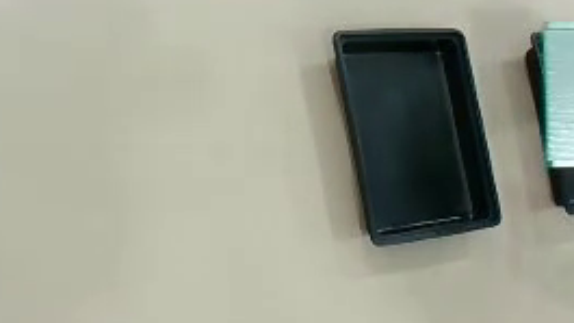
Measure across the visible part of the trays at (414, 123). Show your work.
Real size ≈ 19.1 cm
Edges: (396, 29), (436, 238)
Size in pixels = √((436 − 396)² + (238 − 29)²) = 213 px
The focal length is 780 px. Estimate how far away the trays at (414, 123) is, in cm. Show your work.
Distance = focal length × real size / size in pixels = 780 × 19.1 / 213 = 69.9 cm
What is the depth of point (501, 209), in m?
0.746
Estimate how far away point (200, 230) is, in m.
0.616
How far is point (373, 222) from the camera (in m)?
0.652
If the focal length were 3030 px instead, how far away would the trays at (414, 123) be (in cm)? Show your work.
Distance = focal length × real size / size in pixels = 3030 × 19.1 / 213 = 271.7 cm
